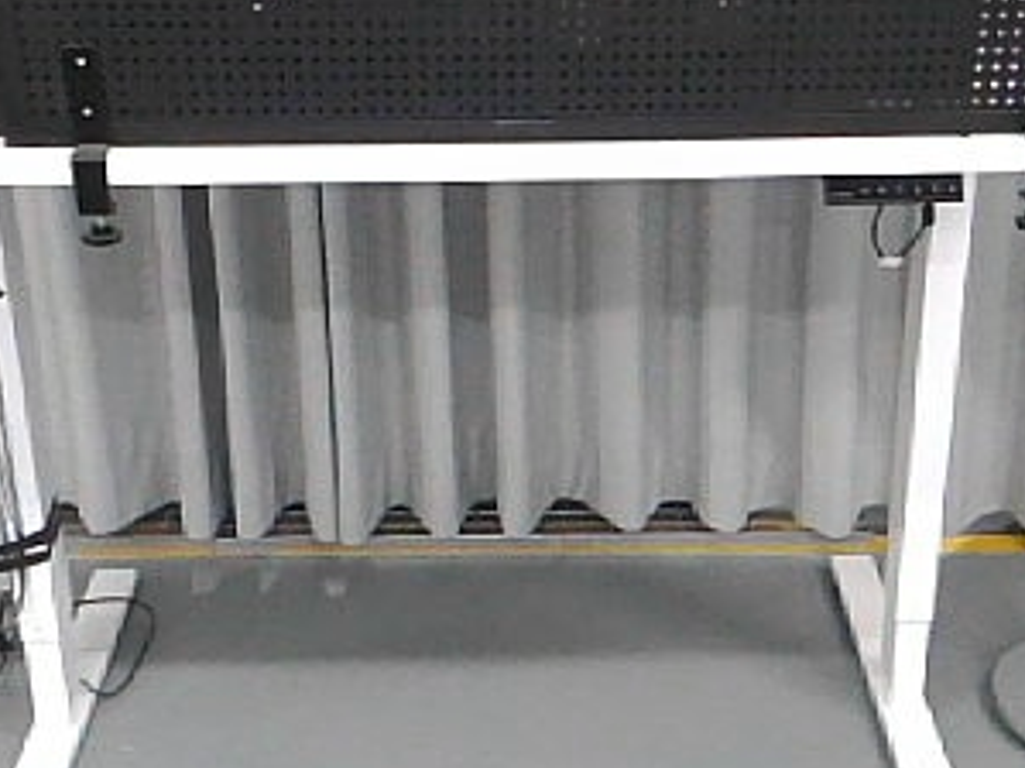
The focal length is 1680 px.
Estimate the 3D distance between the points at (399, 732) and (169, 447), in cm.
62.9
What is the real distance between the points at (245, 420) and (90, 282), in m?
0.289
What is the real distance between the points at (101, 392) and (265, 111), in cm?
98.2
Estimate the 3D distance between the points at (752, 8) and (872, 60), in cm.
11.7
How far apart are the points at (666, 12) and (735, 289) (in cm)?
86.2
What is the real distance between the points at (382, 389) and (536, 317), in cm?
26.7
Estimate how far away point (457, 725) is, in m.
2.108
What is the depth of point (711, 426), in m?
2.413
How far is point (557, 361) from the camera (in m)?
2.456
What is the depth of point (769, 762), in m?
2.056
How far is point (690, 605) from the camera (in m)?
2.422
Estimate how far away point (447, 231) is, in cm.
233.3
